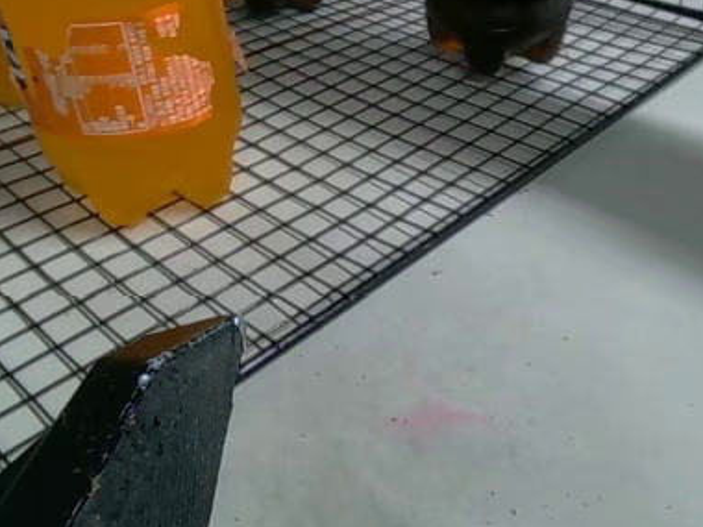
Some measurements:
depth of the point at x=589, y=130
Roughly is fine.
28 centimetres

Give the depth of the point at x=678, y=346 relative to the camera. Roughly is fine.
19 centimetres

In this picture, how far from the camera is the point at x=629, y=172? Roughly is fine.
25 centimetres

